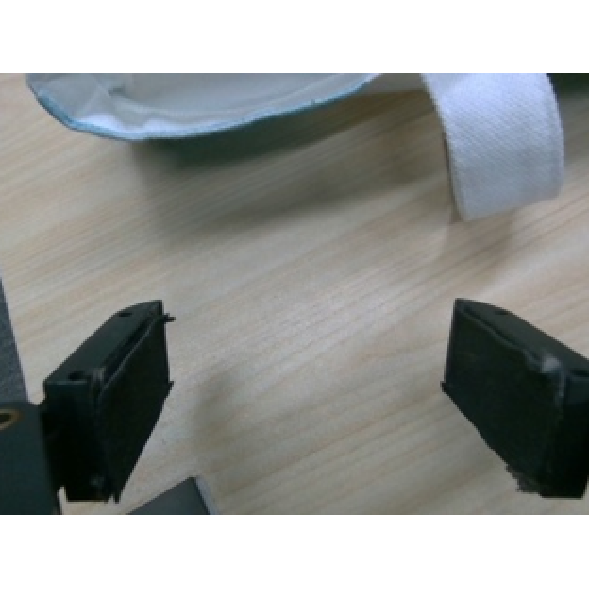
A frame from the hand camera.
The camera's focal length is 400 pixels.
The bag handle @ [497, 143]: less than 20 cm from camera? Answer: Yes
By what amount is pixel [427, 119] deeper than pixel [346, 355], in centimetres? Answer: Roughly 3.3 cm
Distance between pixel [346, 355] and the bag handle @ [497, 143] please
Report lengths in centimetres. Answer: Roughly 7.6 cm
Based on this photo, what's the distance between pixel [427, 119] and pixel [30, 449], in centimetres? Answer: Roughly 16.2 cm
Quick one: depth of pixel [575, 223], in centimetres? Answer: Roughly 13.4 cm
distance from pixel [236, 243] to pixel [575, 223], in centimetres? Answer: Roughly 11.3 cm
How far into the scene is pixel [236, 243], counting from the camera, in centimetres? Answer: Roughly 14.4 cm
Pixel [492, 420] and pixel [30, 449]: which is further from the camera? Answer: Pixel [492, 420]
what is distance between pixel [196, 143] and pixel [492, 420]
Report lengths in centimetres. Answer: Roughly 14.6 cm
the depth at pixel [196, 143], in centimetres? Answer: Roughly 16.5 cm
